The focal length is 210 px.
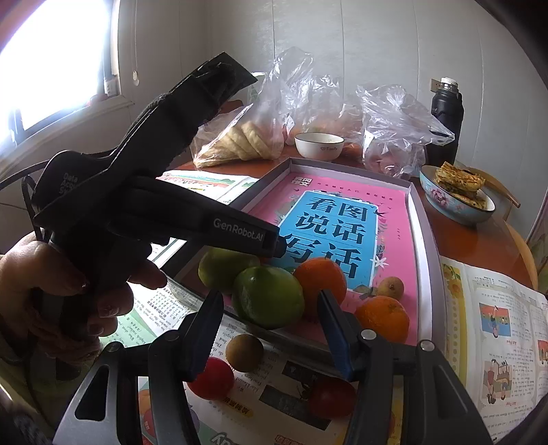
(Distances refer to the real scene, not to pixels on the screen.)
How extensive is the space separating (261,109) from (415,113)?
0.35m

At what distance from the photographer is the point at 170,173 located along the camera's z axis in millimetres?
462

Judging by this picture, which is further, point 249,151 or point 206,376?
point 249,151

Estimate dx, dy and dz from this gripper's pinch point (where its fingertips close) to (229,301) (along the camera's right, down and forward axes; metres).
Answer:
(-0.034, 0.012, 0.029)

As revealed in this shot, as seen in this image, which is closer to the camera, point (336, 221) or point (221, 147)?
point (336, 221)

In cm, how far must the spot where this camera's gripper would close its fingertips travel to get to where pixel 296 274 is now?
2.7

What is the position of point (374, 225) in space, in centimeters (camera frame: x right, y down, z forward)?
(13.0, -1.7, 24.3)

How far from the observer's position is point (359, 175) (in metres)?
0.33

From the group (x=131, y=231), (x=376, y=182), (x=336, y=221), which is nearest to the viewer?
(x=131, y=231)

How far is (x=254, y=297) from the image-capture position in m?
0.12

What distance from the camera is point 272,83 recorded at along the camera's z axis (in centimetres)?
39.1

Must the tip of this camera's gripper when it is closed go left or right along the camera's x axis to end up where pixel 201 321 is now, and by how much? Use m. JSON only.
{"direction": "left", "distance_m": 0.032}

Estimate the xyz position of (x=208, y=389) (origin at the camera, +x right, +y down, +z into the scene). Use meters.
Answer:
(-0.038, 0.091, 0.100)

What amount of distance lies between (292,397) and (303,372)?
21 mm

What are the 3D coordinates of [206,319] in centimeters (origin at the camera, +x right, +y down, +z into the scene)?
(-3.0, 3.6, 8.7)

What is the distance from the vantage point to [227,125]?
406mm

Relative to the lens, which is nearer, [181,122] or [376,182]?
[181,122]

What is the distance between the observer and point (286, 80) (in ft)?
1.30

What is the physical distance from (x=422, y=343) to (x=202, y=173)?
1.539ft

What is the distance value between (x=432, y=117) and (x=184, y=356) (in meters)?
0.56

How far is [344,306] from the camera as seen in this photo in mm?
159

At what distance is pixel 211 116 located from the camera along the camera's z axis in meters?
0.09

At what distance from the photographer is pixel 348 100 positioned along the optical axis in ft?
1.25

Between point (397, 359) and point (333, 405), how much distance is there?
0.198 feet

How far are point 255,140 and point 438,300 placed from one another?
439mm

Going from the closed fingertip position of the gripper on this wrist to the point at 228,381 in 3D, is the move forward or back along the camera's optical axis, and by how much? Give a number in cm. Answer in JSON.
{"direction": "back", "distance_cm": 2.0}

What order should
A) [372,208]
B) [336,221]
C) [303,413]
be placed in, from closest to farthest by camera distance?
1. [303,413]
2. [336,221]
3. [372,208]
